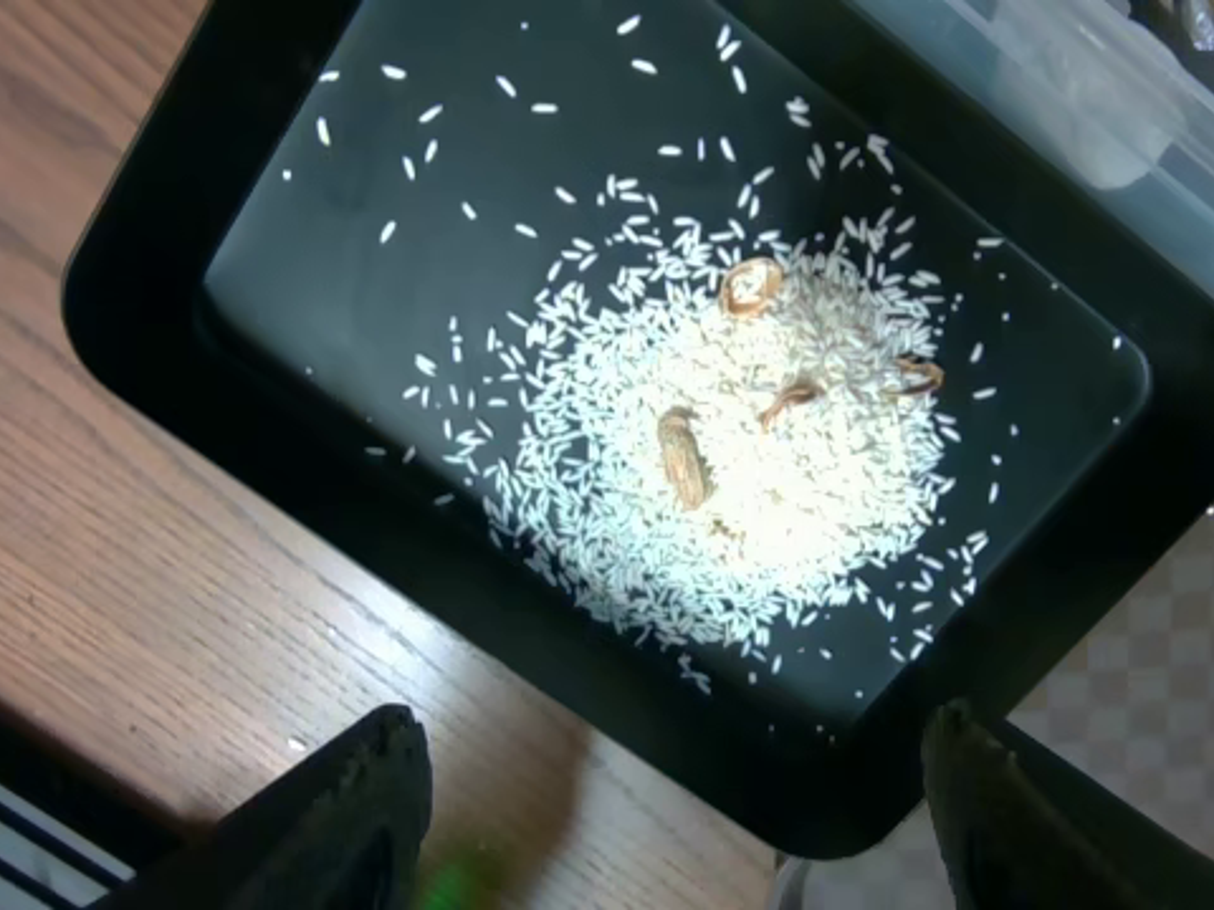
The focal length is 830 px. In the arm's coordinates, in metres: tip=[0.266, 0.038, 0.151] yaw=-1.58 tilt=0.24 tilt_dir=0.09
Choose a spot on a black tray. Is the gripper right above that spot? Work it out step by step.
Black tray: pixel (249, 319)
Spot straight below the gripper: (679, 460)
Offset right in the picture: about -0.130 m
Offset up in the picture: about 0.040 m
Picture right, in the arm's axes = (cos(yaw), sin(yaw)) = (cos(-1.58), sin(-1.58)) = (-0.009, -1.000)
Picture up, in the arm's axes = (-sin(yaw), cos(yaw)) = (1.000, -0.009)
Move = offset right * picture right + offset up * picture up = -0.130 * (-0.009, -1.000) + 0.040 * (1.000, -0.009) = (0.041, 0.130) m
New position = tip + move = (0.266, 0.038) + (0.041, 0.130) = (0.307, 0.168) m
Length of the move = sqrt(0.041^2 + 0.130^2) = 0.136 m
Lined up (within 0.02 m)? 0.136 >= 0.02, so no
